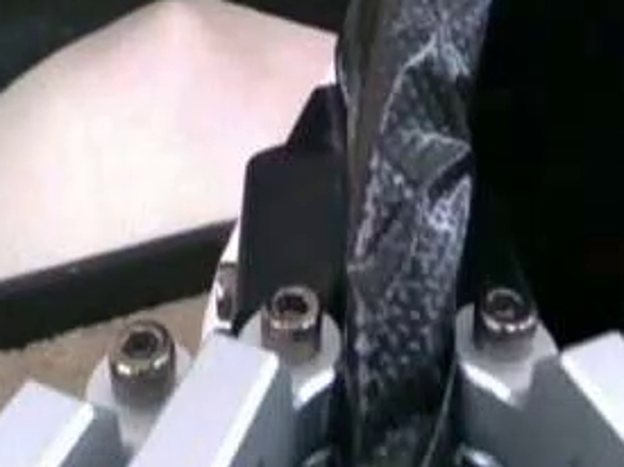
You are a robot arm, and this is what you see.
How much larger is the depth of point (57, 26) than that of point (434, 14)?
A. 0.519 meters
B. 0.305 meters
B
How much larger is the depth of point (314, 196) than that of point (137, 388)?
A. 0.047 meters
B. 0.026 meters
B
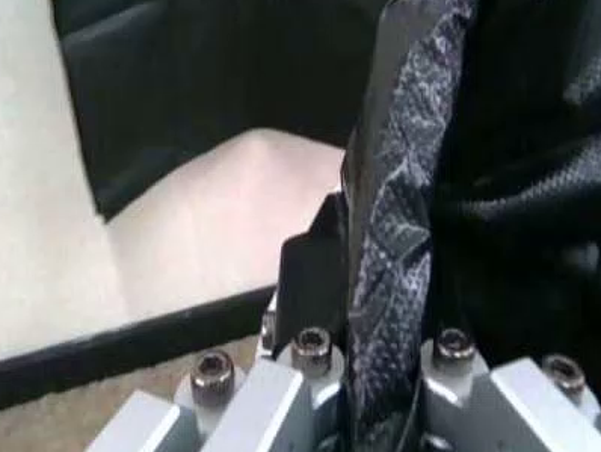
How much larger is the depth of point (409, 266) than that of point (542, 436)?
A. 0.009 meters
B. 0.026 meters
C. 0.015 meters
B
How much larger is the depth of point (118, 307) than that of point (382, 248)?
A. 0.286 meters
B. 0.426 meters
B
